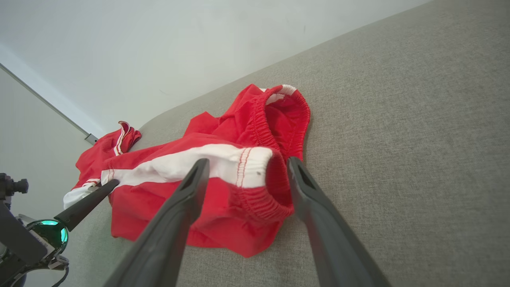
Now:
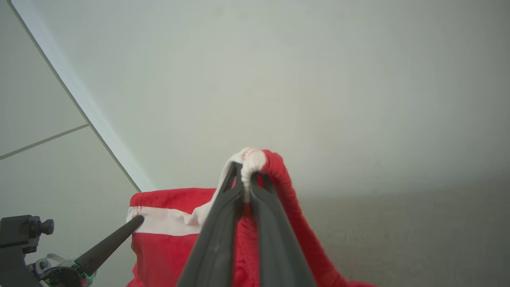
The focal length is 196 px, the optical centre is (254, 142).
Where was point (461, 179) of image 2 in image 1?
[390, 16]
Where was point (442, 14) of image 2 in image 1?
out of view
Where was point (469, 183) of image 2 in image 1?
[396, 16]
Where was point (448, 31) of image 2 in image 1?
out of view
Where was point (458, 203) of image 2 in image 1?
[385, 29]
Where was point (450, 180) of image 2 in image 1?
[380, 20]
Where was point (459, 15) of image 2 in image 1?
out of view
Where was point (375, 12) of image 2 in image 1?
out of view
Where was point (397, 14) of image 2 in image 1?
out of view
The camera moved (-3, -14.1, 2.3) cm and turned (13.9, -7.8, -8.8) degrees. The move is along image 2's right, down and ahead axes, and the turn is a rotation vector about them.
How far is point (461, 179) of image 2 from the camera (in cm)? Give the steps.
In image 1: (390, 16)
Lens distortion: too large to triangulate
Estimated depth ≈ 27.6 cm
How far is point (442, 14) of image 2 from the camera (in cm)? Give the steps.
In image 1: out of view, so can't triangulate
Estimated depth ≈ 29.4 cm
